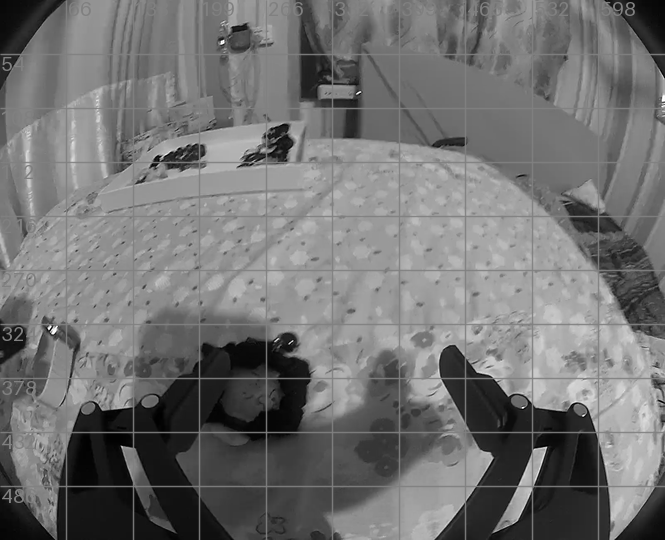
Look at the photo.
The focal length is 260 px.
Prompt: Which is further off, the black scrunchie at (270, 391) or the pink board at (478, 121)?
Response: pink board

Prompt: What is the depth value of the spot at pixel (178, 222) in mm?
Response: 250

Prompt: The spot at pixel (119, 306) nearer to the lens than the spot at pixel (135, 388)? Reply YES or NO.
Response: NO

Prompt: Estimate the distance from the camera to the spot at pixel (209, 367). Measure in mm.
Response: 86

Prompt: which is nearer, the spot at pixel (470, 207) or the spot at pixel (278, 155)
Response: spot at pixel (470, 207)

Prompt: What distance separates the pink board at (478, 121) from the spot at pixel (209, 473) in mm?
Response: 1314

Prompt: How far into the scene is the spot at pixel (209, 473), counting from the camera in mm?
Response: 91

